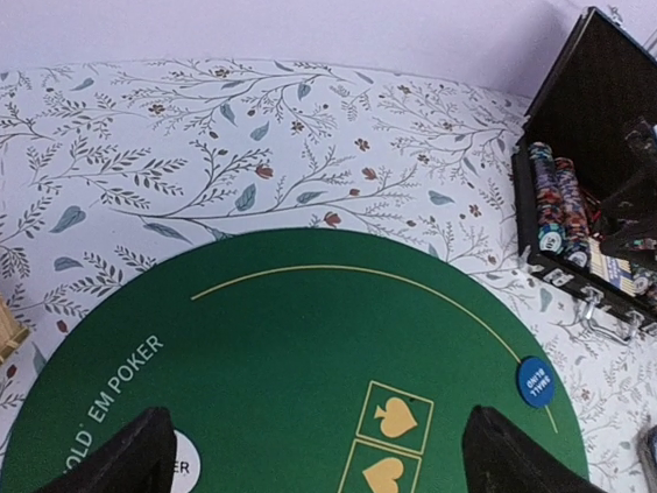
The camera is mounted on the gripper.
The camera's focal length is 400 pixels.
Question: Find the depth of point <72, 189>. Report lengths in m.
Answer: 0.276 m or so.

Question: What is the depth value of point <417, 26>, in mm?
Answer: Roughly 443 mm from the viewpoint.

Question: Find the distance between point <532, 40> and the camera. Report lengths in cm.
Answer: I'd say 50.3 cm.

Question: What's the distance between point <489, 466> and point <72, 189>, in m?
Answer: roughly 0.330 m

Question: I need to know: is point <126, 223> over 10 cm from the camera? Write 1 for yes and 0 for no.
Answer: 1

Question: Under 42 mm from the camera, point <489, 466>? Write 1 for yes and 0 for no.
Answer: 0

